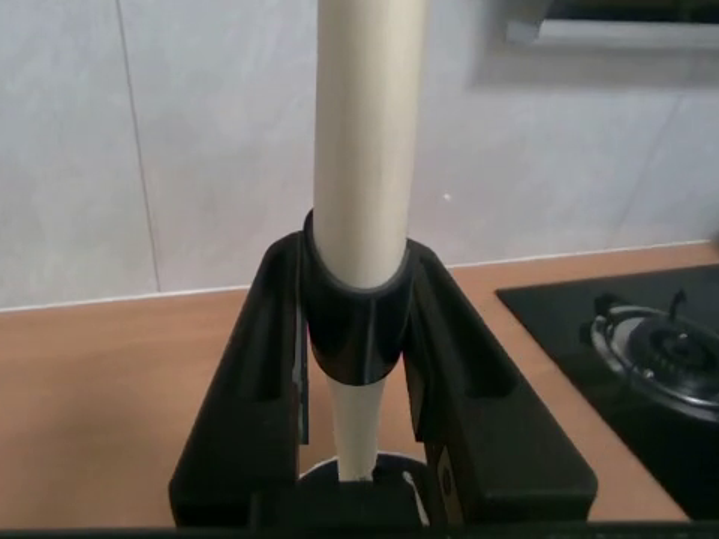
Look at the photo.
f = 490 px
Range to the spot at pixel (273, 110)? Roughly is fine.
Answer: 18 inches.
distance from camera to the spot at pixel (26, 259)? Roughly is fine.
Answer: 19 inches.
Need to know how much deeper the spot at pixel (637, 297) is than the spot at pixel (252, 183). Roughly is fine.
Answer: 5 inches.
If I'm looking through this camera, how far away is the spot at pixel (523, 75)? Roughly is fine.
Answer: 21 inches.
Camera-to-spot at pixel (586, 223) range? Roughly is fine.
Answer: 28 inches.
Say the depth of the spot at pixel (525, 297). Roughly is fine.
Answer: 24 inches.
